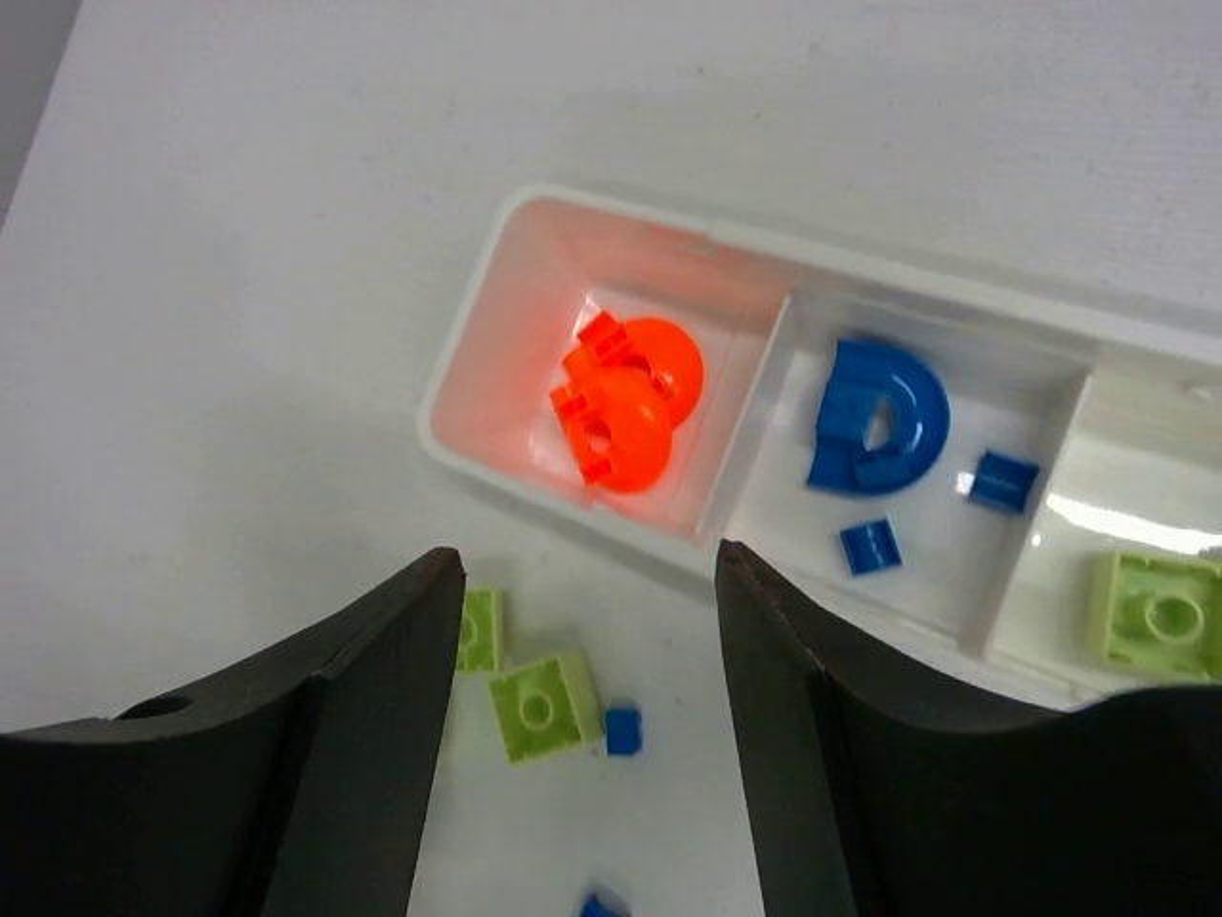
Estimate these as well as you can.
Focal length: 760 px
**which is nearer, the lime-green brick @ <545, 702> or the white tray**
the white tray

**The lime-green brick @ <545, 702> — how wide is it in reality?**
3.5 cm

